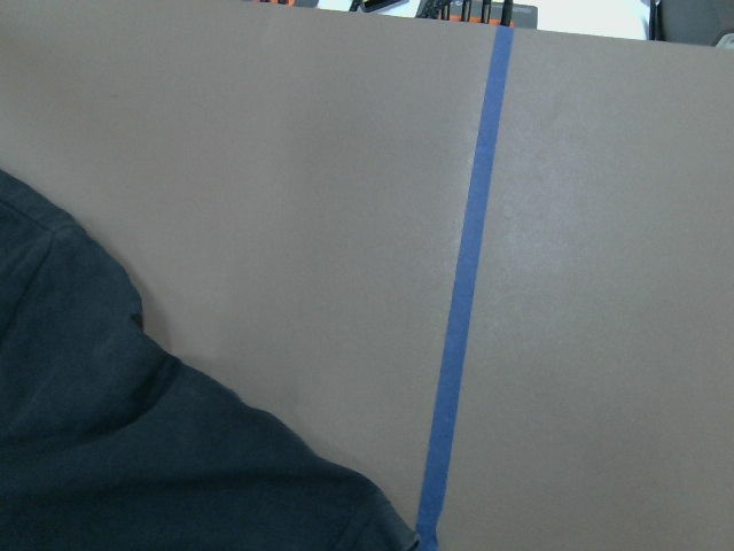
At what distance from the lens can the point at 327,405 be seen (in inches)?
9.46

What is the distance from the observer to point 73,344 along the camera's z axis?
25.2cm

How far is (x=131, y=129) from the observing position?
0.984ft

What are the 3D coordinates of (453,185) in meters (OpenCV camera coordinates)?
(0.044, -0.046, 0.275)

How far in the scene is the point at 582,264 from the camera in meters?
0.26

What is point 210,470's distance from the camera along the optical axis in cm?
23.2

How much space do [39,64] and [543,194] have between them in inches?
12.02

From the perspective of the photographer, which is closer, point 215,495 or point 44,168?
point 215,495

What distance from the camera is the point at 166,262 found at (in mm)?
270

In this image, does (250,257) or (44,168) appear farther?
(44,168)

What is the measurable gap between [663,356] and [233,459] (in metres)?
0.20

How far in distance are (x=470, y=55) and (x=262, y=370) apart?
209mm

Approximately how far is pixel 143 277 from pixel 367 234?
4.54 inches

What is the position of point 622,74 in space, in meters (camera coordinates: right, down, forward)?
(0.140, -0.110, 0.293)

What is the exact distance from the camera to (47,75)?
31.7 cm

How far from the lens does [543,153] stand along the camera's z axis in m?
0.28

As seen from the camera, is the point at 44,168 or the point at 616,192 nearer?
the point at 616,192

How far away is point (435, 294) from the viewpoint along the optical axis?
0.837 ft

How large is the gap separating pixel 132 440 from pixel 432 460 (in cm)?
13.4

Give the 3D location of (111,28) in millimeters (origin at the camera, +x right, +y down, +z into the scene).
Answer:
(-158, -152, 326)

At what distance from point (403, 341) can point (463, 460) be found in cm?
5.8

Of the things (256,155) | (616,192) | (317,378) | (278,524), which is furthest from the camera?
(256,155)

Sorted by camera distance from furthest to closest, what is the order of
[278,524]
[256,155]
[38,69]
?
[38,69] → [256,155] → [278,524]
